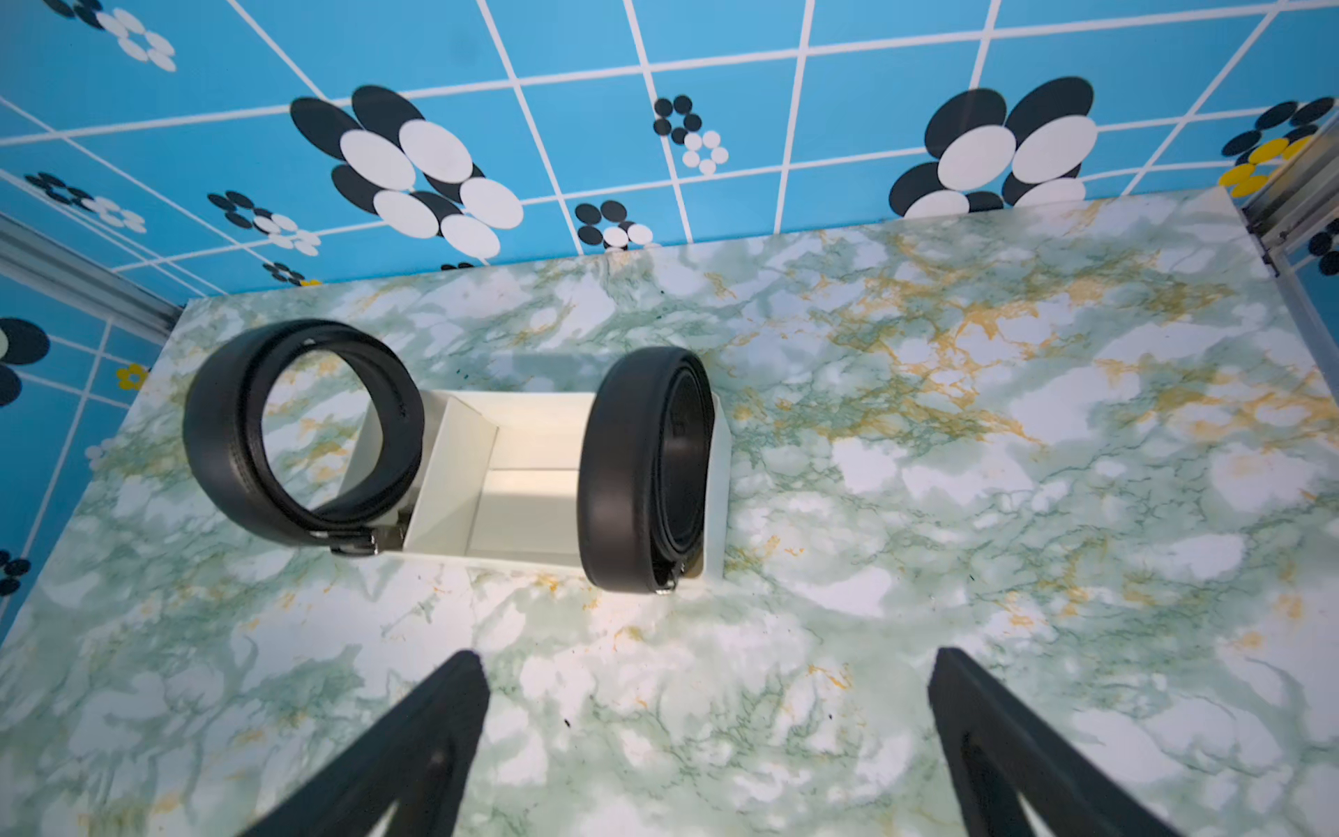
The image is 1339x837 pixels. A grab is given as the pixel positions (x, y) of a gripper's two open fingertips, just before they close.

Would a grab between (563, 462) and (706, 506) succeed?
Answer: Yes

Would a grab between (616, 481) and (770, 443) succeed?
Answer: No

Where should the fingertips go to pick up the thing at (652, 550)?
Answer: [[576, 436], [716, 387]]

